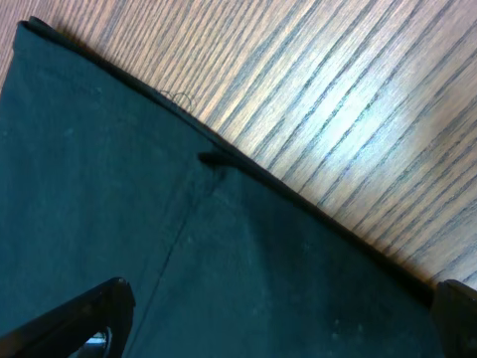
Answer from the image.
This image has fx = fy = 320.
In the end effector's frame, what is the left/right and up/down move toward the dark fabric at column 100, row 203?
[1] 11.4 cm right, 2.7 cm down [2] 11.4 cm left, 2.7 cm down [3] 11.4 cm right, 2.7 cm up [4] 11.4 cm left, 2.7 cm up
2

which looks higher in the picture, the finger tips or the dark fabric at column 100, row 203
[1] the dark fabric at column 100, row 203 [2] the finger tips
1

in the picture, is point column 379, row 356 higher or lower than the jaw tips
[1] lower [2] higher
1

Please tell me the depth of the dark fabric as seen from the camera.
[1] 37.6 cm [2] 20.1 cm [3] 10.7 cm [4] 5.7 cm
2

